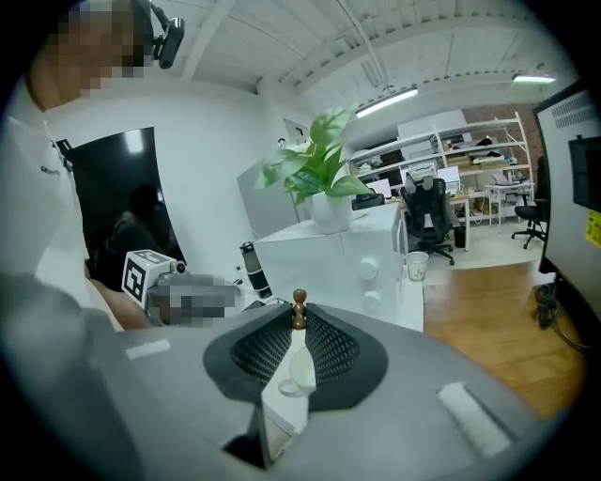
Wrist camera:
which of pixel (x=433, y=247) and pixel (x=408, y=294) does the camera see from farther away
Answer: pixel (x=433, y=247)
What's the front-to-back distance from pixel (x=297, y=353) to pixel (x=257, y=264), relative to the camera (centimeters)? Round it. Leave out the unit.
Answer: 36
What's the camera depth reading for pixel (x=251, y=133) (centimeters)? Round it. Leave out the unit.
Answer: 123
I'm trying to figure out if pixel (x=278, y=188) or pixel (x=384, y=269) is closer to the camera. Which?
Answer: pixel (x=384, y=269)
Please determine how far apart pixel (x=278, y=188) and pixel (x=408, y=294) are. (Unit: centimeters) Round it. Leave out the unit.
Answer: 87
